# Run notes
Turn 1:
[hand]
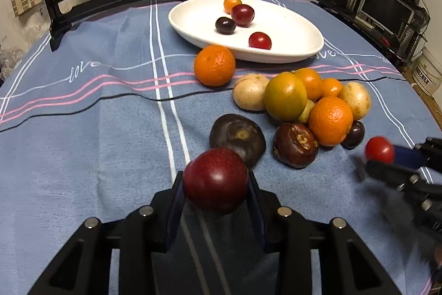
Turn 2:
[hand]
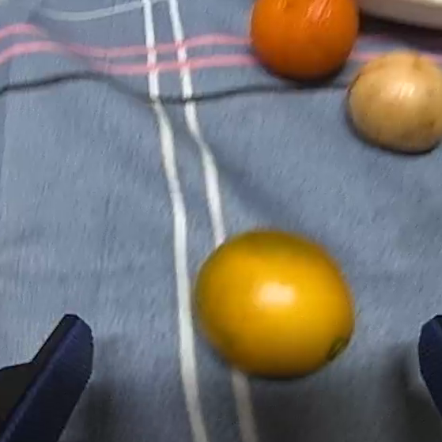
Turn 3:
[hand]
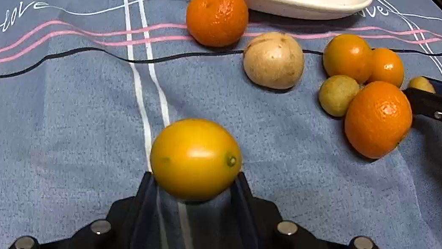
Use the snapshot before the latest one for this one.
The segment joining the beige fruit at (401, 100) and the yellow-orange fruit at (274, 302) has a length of 92 millimeters.
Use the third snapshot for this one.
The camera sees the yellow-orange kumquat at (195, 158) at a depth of 99 millimeters.
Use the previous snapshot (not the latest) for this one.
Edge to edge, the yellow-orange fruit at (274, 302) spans 39 millimeters.
